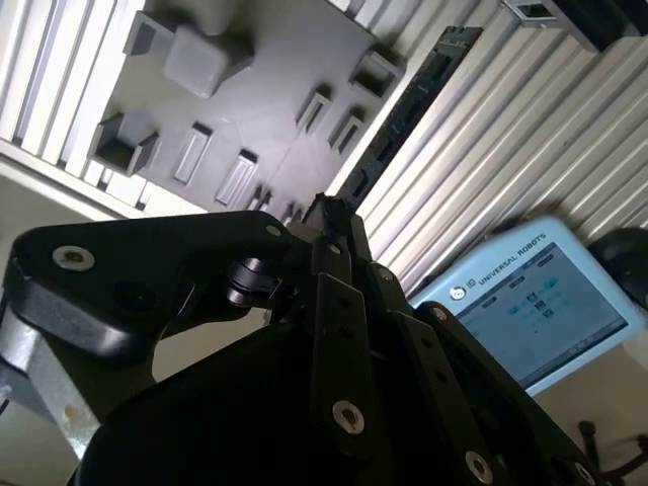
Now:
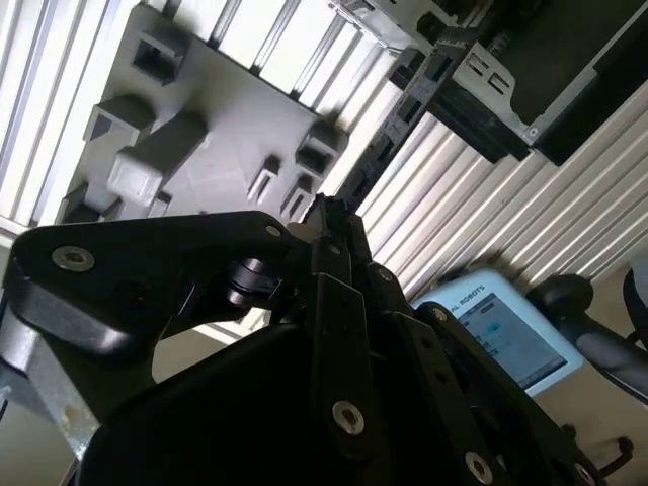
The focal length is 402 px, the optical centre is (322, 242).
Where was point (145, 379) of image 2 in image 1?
on the gripper
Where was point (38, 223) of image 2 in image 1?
[67, 164]
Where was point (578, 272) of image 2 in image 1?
[642, 226]
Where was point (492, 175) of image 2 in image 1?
[557, 111]
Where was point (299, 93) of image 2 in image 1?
[355, 12]
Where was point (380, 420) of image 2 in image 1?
on the gripper
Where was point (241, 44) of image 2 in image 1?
out of view
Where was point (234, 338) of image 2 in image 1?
hidden
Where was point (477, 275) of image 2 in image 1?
[536, 223]
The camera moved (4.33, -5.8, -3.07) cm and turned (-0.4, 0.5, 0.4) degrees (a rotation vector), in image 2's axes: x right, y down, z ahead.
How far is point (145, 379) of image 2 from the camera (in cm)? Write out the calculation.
Match in image 1: it moves with the camera, so can't triangulate
Depth by eye ≈ 6.8 cm
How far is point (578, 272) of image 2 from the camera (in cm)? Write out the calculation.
Match in image 1: (642, 226)
Lens distortion: small
Without the rotation = (642, 226) rotated by (0.4, -0.5, -0.4) degrees = (636, 221)
Shift in x = 636 - 578 = 58 px
Pixels from centre = 636 - 322 = 314 px
Depth = (focal length · move right - pixels from centre · move ahead) / shift = (402 · 4.33 - 314 · (-3.07)) / 58 = (1740.66 - (-963.98)) / 58 = 2704.64 / 58 = 46.6 cm
